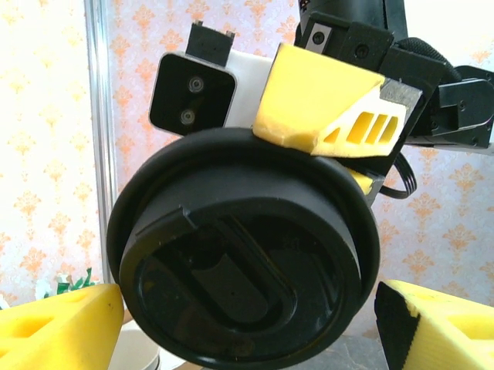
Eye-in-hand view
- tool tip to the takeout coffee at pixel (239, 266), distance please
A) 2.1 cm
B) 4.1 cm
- A)
